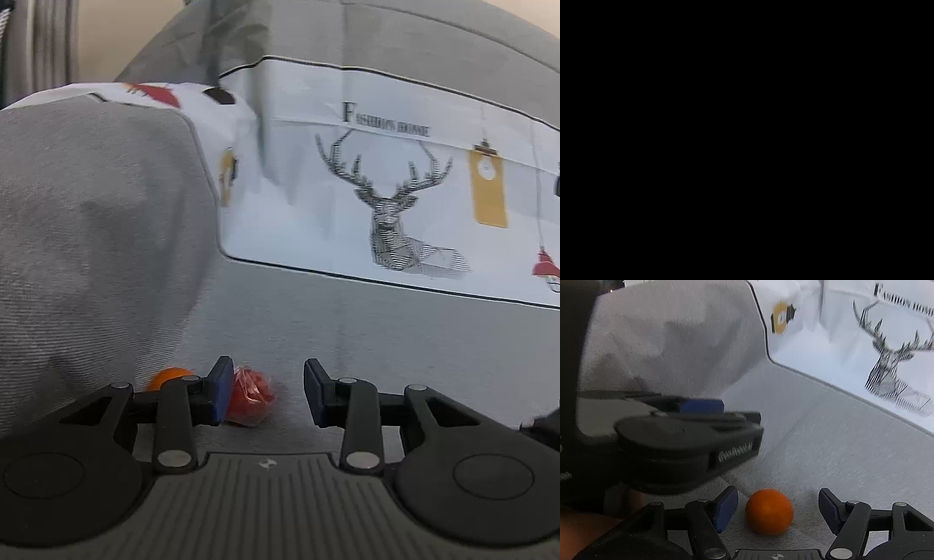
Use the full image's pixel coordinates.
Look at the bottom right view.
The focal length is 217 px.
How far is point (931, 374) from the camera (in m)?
0.285
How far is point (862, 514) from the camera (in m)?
0.087
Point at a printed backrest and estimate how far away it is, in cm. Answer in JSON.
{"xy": [895, 344], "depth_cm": 31.5}
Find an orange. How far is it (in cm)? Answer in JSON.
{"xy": [769, 512], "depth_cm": 15.1}
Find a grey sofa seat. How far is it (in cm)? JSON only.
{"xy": [852, 444], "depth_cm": 23.2}
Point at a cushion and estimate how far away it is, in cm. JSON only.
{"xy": [666, 335], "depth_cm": 18.1}
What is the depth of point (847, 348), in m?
0.355
